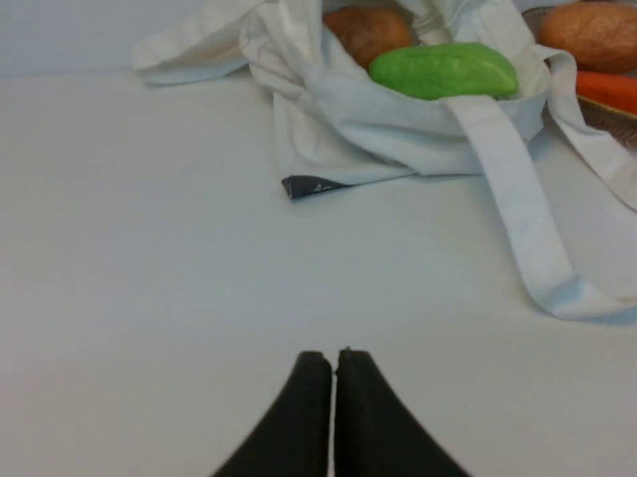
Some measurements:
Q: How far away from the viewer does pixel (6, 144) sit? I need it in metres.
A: It's 0.430 m away.
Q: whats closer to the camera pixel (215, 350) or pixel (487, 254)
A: Pixel (215, 350), by the look of it.
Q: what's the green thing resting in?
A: it's sitting in the white cloth bag, near the top of the view.
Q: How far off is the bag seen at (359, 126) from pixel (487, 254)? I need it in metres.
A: Close to 0.111 m.
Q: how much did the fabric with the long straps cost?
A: can't tell that from a photo.
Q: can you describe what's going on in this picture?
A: a pale, mostly empty tabletop fills the view, with the dark tips of a gripper at the bottom. toward the top there's a white cloth bag with long straps, holding a green item and a brown one. at the right edge, more brown and orange food-like items sit in a brownish container.
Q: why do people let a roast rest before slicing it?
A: resting helps the meat hold onto its juices, so less runs out when you cut it.
